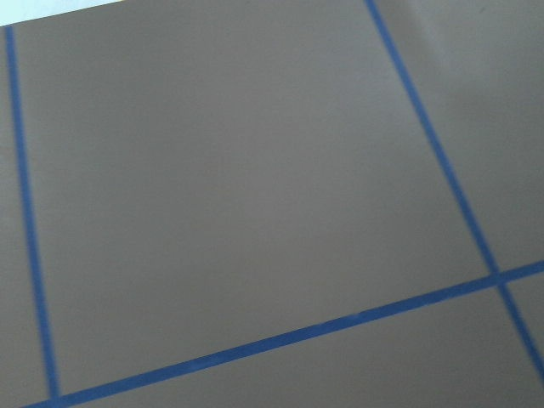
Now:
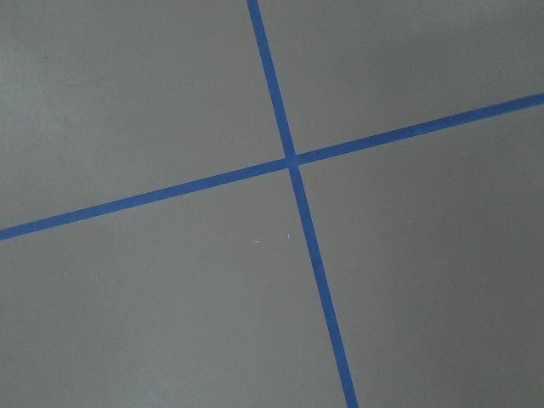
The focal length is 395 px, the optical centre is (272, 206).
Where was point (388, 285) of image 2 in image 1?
out of view
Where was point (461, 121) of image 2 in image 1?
[251, 350]
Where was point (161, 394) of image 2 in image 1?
out of view
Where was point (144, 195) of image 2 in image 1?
out of view
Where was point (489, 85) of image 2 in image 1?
[279, 309]
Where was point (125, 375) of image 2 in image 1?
out of view
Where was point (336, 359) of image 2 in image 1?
out of view
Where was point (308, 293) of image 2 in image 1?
out of view
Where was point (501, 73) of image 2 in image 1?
[291, 296]
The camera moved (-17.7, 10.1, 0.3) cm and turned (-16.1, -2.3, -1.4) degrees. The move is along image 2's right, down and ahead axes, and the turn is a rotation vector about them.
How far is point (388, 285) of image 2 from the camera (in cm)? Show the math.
Match in image 1: out of view, so can't triangulate
Estimated depth ≈ 36.1 cm
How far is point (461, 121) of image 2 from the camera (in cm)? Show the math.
Match in image 1: (251, 350)
Lens distortion: small
Without the rotation = (251, 350) rotated by (16.1, 2.3, 1.4) degrees = (266, 233)
Parallax in x = 266 − 461 = -195 px
Pixels from centre = 266 − 272 = -6 px
Depth = (focal length × move right − pixels from centre × move ahead) / parallax = (395 × (-17.7) − (-6) × 0.3) / (-195) = (-6991.5 − (-1.8)) / (-195) = -6989.7 / (-195) = 35.8 cm
